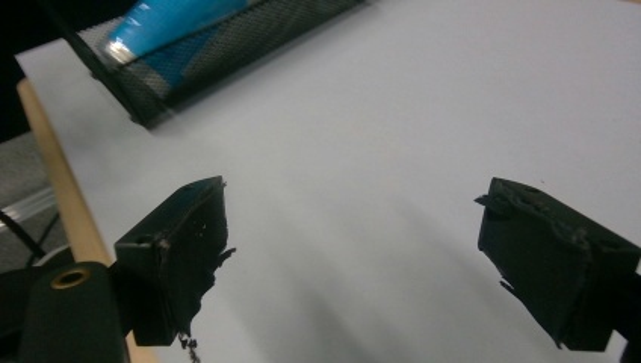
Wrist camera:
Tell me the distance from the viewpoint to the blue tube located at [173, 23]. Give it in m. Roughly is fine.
~0.26 m.
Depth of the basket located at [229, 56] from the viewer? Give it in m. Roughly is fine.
~0.29 m.
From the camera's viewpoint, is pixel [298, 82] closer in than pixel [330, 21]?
Yes.
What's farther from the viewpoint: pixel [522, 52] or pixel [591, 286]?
Pixel [522, 52].
